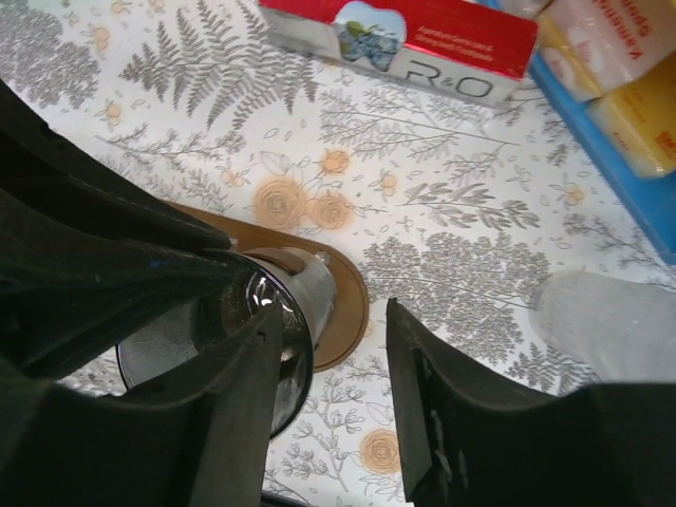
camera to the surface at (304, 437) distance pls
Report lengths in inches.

About 13.6 inches

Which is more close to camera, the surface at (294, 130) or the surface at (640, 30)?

The surface at (640, 30)

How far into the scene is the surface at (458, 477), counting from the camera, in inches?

About 2.5 inches

